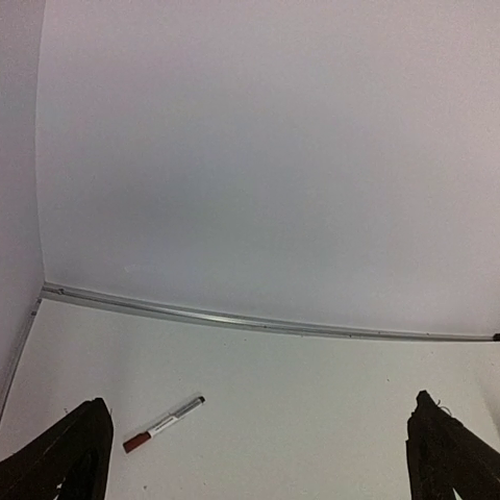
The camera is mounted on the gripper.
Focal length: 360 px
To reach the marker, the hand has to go left.
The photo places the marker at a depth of 40 cm.
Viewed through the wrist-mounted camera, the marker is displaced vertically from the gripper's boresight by 32 cm down.
